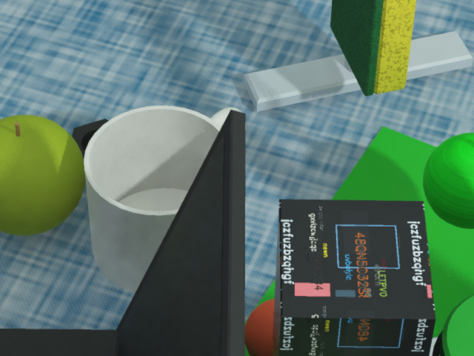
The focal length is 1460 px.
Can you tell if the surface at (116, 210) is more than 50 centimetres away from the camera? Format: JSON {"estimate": true}
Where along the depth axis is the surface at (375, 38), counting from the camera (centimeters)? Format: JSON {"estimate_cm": 90.3}
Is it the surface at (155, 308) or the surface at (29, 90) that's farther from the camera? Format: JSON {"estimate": "surface at (29, 90)"}
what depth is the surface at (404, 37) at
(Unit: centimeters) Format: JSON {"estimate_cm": 90.9}
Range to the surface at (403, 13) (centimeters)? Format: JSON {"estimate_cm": 89.4}
